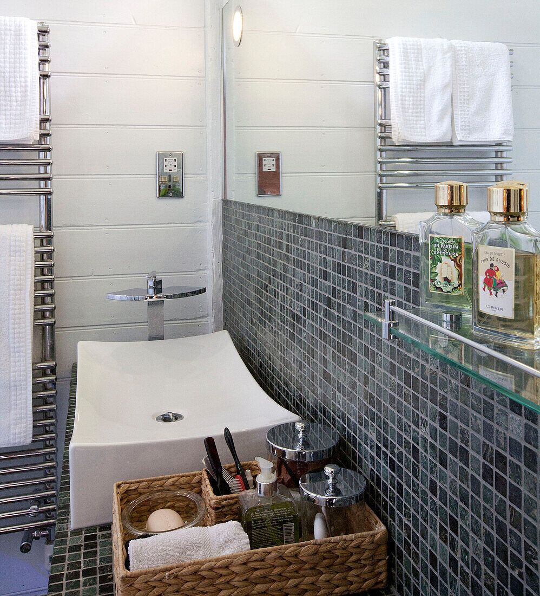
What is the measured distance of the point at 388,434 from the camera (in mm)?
774

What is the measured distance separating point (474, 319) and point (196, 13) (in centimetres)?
169

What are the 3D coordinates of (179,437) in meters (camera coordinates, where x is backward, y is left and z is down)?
(-1.02, 0.16, 0.24)

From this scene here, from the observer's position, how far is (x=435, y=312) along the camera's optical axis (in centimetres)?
59

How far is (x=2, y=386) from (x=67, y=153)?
73 cm

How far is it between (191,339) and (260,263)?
1.19 ft

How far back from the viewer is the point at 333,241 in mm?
943

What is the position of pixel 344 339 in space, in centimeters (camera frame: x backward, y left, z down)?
(-92, -12, 7)

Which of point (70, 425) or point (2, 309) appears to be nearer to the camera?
point (70, 425)

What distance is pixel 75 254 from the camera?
73.7 inches

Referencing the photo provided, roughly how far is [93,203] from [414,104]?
1404mm

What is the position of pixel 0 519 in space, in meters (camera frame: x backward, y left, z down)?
(-1.89, 0.87, 0.72)

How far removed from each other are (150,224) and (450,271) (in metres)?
1.50

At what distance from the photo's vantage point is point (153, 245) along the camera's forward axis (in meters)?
1.94

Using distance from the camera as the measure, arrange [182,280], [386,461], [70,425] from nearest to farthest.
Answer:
[386,461], [70,425], [182,280]

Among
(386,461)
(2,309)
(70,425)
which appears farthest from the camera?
(2,309)

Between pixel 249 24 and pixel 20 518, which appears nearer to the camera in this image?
pixel 249 24

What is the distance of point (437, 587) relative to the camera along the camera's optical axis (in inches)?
26.4

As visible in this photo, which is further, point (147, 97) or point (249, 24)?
point (147, 97)

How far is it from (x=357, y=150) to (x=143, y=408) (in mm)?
774

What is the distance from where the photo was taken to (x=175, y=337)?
2.01m

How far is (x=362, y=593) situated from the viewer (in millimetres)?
769

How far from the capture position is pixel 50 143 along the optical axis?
1764mm
